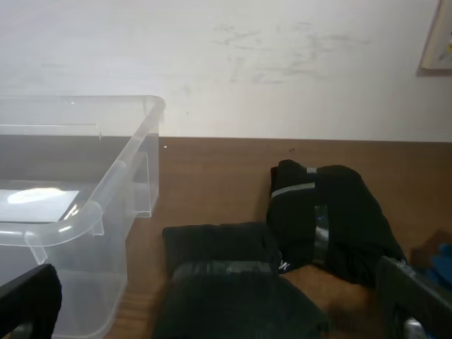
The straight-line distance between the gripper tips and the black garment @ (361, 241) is 25.1cm.
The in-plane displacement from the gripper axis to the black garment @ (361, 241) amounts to 14.9cm right and 11.4cm down.
